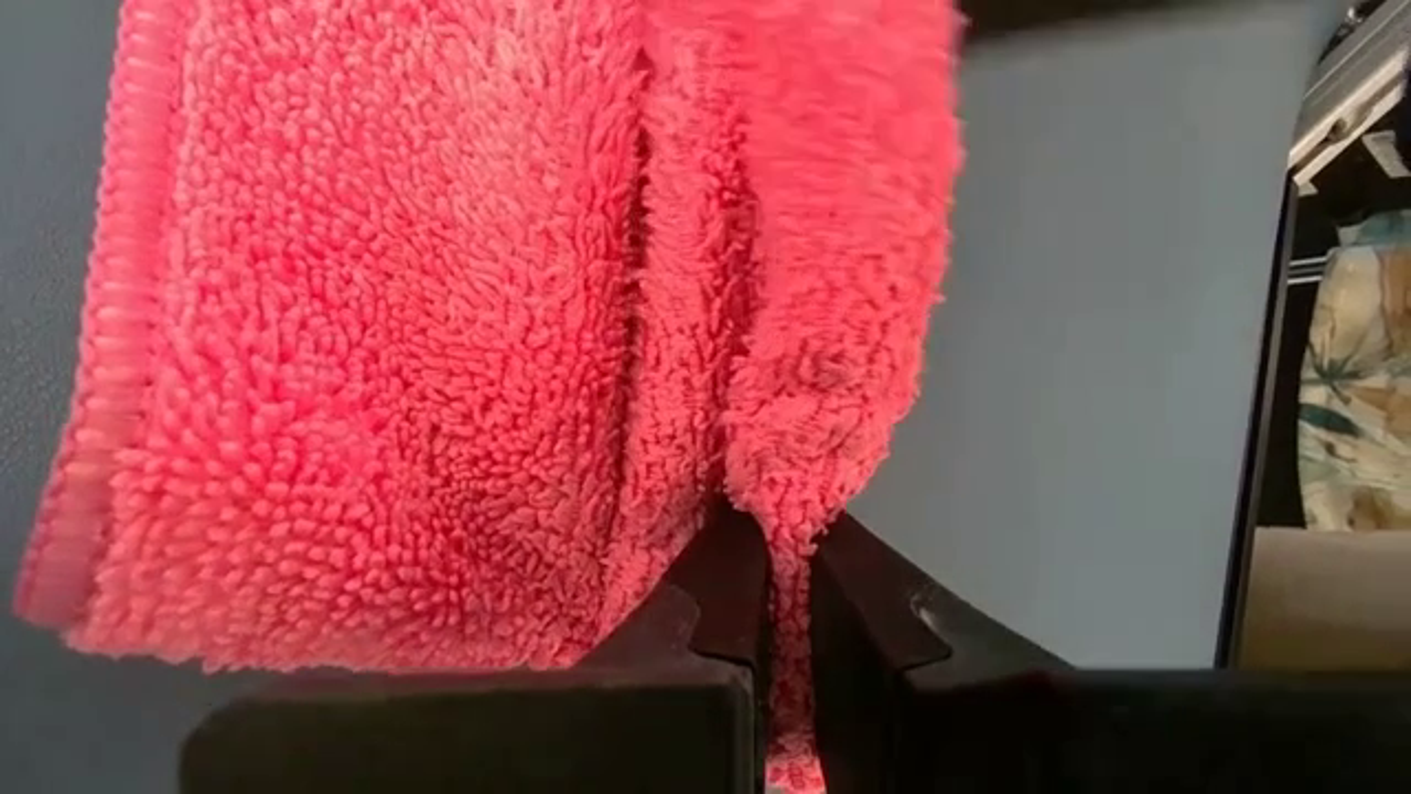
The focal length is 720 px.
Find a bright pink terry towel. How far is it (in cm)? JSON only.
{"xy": [516, 265], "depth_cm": 10.3}
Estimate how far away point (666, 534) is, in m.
0.107
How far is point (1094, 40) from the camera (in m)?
0.186
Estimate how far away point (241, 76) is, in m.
0.088
